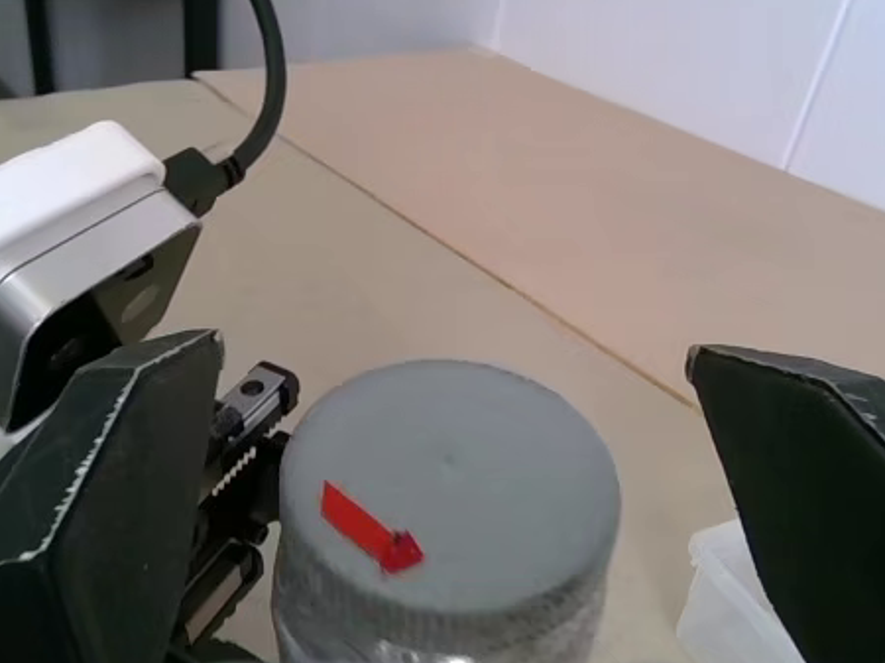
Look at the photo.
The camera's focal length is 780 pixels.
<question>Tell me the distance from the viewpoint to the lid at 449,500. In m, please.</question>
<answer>0.094m, roughly.</answer>
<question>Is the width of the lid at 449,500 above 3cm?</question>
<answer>Yes</answer>
